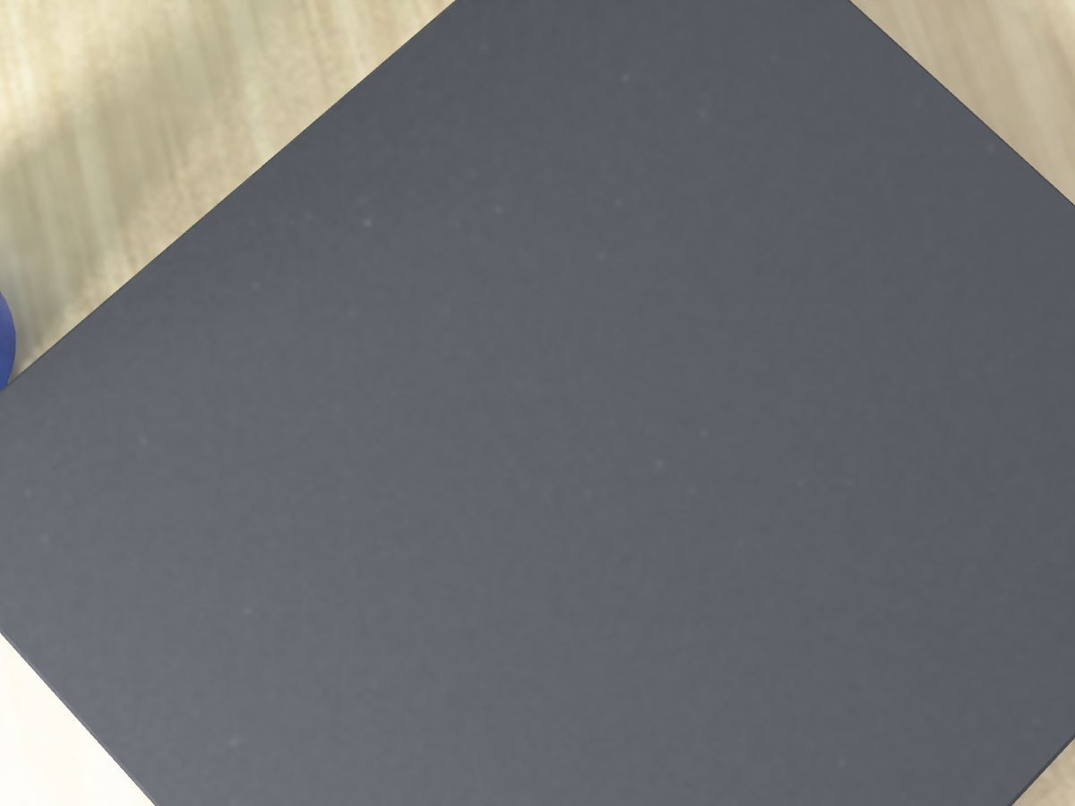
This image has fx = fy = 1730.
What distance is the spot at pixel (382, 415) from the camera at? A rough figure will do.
34 cm.
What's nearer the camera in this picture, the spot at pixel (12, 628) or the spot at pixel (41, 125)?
The spot at pixel (12, 628).
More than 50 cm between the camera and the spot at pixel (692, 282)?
No.
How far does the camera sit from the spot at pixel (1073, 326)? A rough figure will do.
35 cm.
